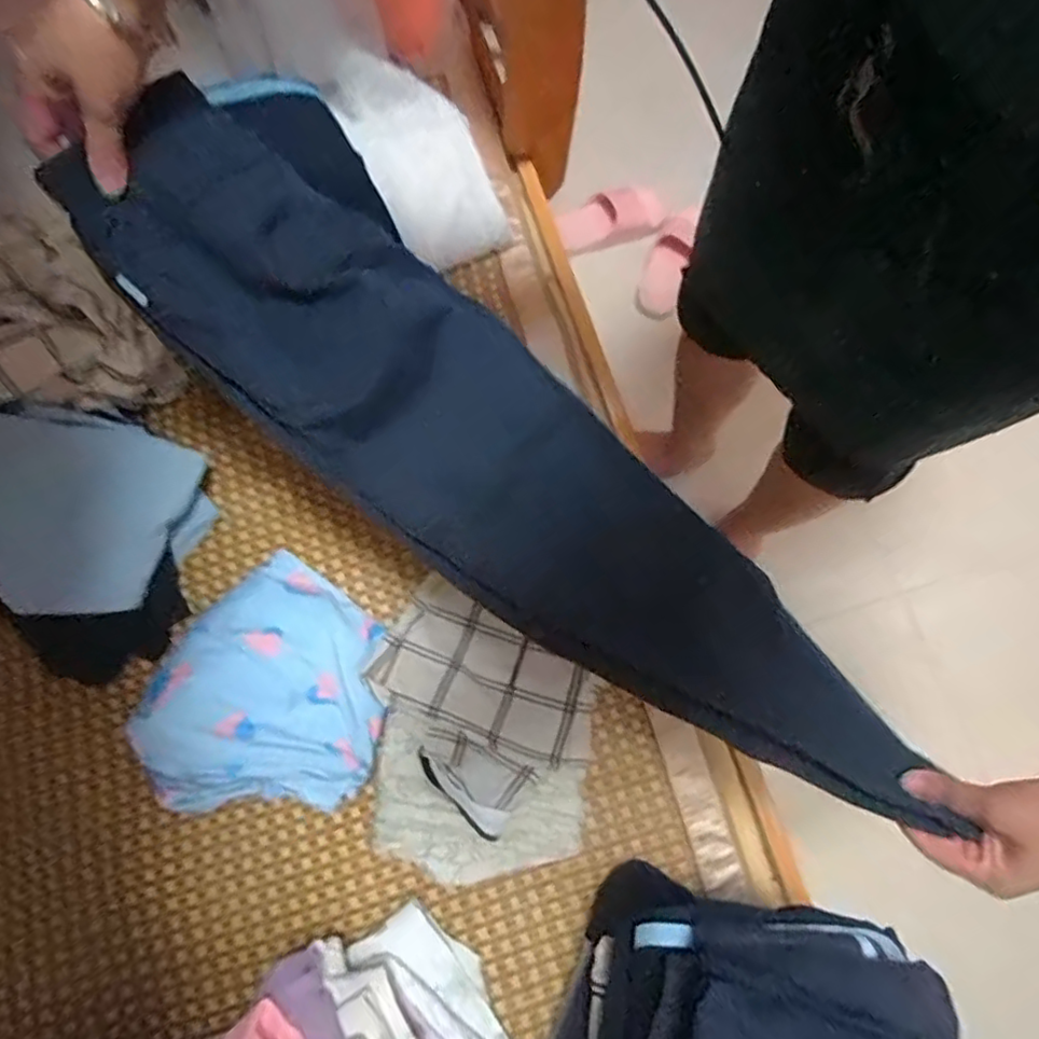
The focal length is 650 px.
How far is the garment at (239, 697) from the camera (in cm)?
62.9
